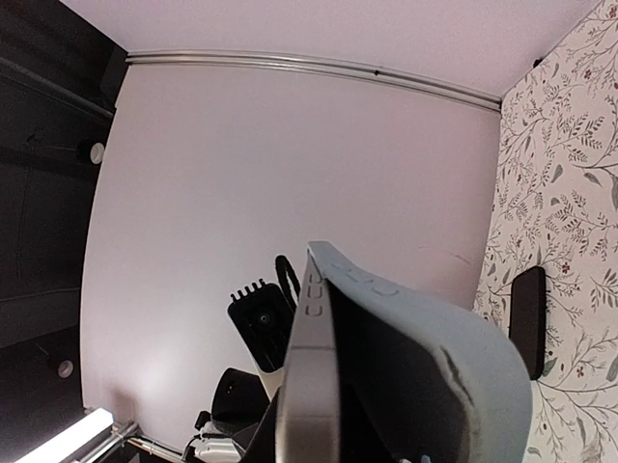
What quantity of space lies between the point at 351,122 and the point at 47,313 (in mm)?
2722

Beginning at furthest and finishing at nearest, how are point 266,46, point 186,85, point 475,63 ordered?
point 186,85 > point 266,46 > point 475,63

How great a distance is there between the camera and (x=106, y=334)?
72.9 centimetres

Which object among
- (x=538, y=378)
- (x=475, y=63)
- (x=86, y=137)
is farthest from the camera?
(x=86, y=137)

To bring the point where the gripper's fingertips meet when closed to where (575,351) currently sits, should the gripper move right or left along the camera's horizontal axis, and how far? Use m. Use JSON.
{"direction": "right", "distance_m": 0.280}

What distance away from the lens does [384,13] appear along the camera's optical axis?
45.9 cm

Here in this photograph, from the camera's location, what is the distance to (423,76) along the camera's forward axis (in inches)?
25.01

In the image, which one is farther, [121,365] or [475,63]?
[121,365]

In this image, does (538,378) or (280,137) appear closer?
(538,378)

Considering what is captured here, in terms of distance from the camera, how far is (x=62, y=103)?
1.91 meters

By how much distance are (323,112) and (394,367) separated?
0.66 meters

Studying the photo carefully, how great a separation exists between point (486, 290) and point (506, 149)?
10.52 inches

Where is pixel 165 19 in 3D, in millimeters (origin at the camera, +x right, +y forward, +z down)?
(-311, 560, -451)

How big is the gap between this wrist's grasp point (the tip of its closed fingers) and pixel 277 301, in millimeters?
109

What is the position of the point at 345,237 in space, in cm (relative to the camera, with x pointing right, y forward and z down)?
(7.1, 67.2, 1.5)

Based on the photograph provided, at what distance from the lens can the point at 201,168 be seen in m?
0.71

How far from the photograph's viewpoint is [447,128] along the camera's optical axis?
65.4cm

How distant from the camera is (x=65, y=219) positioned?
2.22 metres

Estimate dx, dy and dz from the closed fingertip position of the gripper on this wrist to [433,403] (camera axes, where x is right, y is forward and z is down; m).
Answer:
(0.031, -0.020, -0.007)

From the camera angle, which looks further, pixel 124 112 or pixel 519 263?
pixel 124 112

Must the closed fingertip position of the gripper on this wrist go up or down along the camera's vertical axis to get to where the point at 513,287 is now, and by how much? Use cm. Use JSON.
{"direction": "down", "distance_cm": 3.2}

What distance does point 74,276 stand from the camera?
2.37 meters

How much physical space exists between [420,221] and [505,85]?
13.62 inches

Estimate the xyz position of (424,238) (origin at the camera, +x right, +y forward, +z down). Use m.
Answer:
(0.235, 0.654, 0.017)

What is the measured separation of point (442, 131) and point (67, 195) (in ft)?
9.10

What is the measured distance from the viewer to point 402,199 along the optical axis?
26.03 inches

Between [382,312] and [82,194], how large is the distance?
9.967 feet
